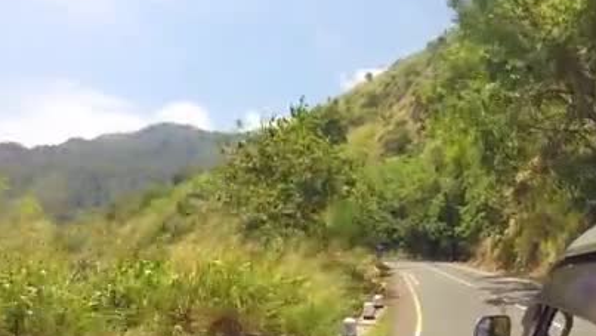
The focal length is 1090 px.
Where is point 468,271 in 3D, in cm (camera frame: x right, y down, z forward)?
(876, 534, 5592)

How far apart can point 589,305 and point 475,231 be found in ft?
241

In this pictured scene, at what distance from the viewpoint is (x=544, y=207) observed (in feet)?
158

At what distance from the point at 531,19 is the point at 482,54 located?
1968 mm

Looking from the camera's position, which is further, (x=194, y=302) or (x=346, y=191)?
(x=346, y=191)

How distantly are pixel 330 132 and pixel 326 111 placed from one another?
1788 mm

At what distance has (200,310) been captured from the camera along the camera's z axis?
1277 centimetres

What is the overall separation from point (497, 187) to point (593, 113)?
84.3 ft

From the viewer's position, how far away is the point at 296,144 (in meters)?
31.8

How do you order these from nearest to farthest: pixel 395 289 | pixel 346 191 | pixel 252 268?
pixel 252 268 < pixel 346 191 < pixel 395 289

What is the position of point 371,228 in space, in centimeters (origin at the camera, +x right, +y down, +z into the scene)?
(270, 221, 3975)

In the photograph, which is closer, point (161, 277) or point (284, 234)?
point (161, 277)

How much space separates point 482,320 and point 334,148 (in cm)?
3003

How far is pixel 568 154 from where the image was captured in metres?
35.1

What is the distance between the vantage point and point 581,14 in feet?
95.7

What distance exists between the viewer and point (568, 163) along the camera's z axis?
35.1 metres

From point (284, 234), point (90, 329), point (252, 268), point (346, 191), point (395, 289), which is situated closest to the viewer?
point (90, 329)

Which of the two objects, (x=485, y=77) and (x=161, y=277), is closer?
(x=161, y=277)

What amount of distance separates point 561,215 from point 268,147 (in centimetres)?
1832

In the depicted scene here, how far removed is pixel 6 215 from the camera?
12045mm

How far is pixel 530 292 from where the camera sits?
109 feet

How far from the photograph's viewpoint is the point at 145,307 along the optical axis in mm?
12127

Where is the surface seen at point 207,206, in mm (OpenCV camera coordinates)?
(-2420, 1031, 29467)
